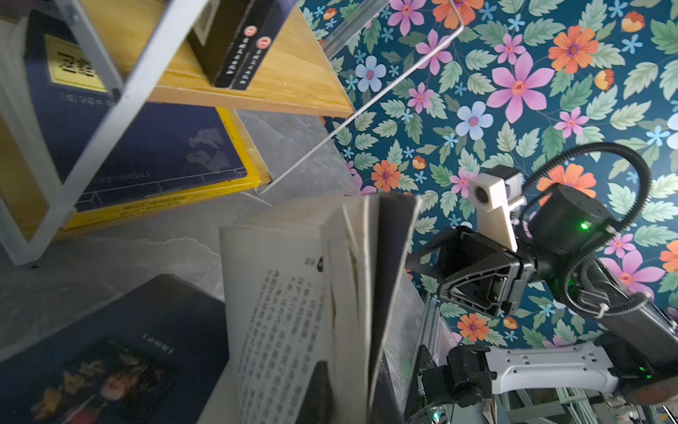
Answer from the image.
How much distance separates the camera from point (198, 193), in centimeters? ~32.3 centimeters
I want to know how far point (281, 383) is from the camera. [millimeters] ~113 millimeters
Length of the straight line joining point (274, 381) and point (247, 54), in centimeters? ~15.7 centimeters
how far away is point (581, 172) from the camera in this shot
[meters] ~0.655 meters
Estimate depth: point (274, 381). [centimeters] ~11.7 centimeters
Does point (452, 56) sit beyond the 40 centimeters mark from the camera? yes
